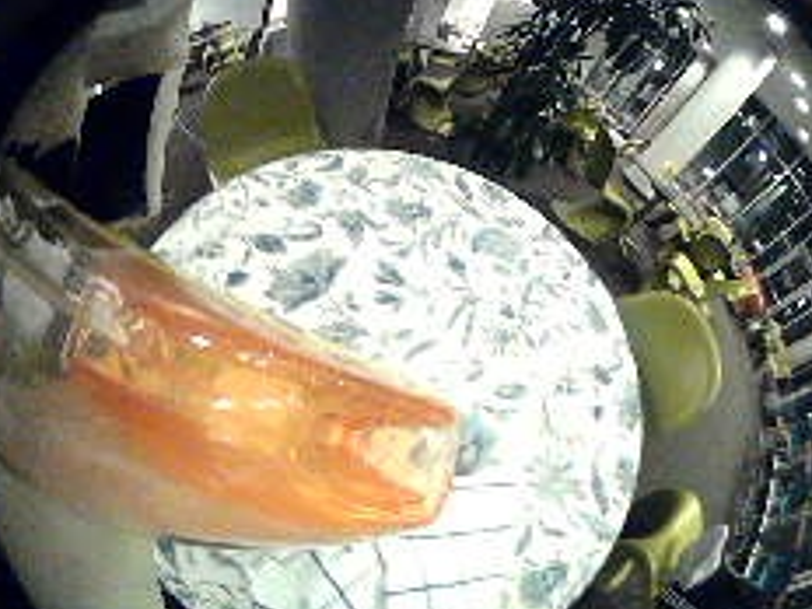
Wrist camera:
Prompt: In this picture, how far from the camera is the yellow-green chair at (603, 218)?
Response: Roughly 203.6 cm.

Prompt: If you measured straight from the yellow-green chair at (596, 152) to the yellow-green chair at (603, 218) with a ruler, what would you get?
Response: I get 64.9 cm.

